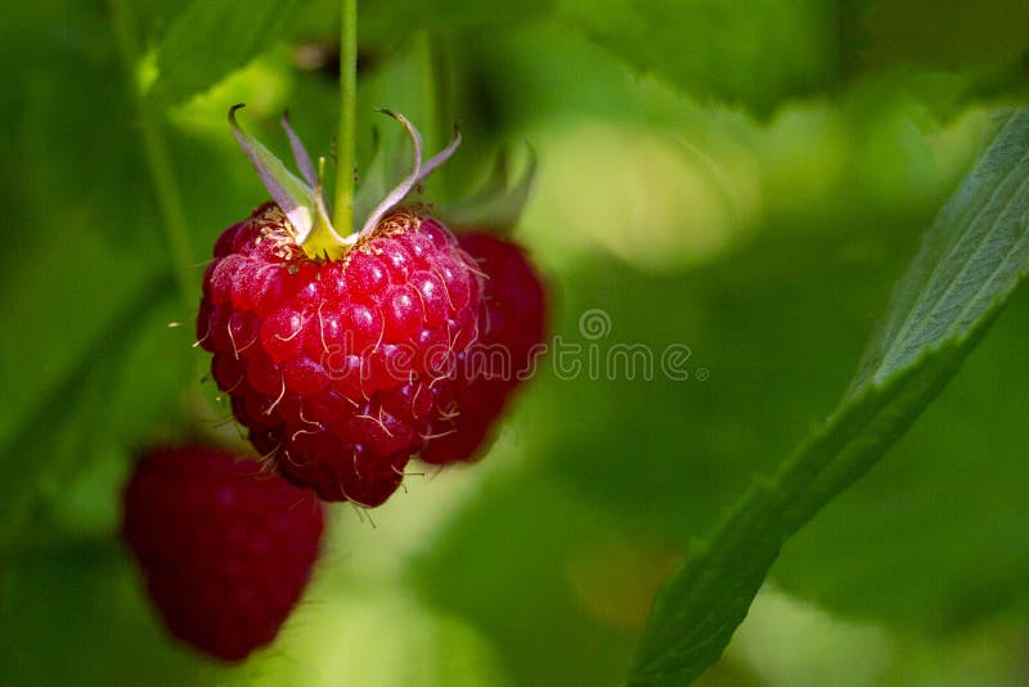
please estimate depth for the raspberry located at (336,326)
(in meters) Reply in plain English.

Relative to the camera, the raspberry located at (336,326) sits at a depth of 0.146 m.

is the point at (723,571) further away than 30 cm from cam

no

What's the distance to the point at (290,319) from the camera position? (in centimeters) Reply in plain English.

Along the camera's viewing axis, the point at (290,319) is 14.6 cm out.

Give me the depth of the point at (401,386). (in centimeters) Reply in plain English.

From where the picture was taken, the point at (401,386) is about 14.8 cm away.

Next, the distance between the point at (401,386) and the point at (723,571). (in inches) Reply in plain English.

In the real scene, the point at (401,386) and the point at (723,571) are separated by 1.1 in, point to point.

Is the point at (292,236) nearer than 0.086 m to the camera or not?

no

